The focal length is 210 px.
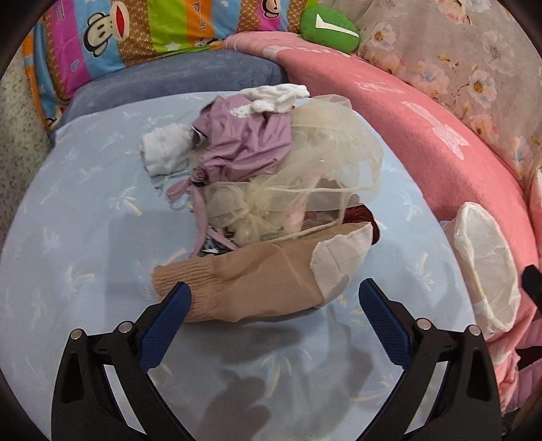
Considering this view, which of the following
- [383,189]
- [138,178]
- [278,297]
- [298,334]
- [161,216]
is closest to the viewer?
[278,297]

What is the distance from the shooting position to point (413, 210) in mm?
233

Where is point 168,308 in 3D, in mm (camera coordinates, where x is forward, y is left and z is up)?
(83, 50, -41)

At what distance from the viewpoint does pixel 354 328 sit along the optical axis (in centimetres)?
14.1

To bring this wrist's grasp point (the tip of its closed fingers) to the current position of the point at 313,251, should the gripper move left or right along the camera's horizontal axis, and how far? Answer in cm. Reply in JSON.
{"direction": "right", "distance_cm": 2.2}

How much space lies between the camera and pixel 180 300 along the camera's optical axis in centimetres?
9.5

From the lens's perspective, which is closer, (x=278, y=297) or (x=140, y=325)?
(x=140, y=325)

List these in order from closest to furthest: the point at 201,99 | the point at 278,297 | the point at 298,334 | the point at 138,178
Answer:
the point at 278,297, the point at 298,334, the point at 138,178, the point at 201,99

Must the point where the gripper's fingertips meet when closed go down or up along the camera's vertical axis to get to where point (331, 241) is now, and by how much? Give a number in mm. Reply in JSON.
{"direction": "up", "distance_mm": 23}

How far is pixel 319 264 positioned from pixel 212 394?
0.377ft

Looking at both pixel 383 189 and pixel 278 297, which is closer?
pixel 278 297

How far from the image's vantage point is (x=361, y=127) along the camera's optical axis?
18.0cm

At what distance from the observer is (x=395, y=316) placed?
0.072 m

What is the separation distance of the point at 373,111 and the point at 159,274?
50.8cm

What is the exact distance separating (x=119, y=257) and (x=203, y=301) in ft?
0.315

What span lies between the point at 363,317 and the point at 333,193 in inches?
4.06

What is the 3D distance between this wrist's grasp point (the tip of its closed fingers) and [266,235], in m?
0.027

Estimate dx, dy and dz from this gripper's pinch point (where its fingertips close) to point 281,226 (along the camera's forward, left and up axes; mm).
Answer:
(13, -4, 32)

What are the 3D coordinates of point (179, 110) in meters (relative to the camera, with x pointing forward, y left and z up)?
(0.284, 0.159, 0.184)

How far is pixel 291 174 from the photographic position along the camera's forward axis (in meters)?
0.144

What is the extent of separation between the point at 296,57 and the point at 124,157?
1.950ft

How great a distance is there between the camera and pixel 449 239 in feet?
0.748

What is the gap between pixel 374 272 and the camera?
0.565ft

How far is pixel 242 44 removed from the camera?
2.060 feet

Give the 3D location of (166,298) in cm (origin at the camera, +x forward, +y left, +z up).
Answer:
(8.7, 5.3, -3.7)

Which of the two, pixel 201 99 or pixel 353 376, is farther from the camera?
pixel 201 99

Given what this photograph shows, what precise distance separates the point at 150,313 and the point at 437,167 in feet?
1.639
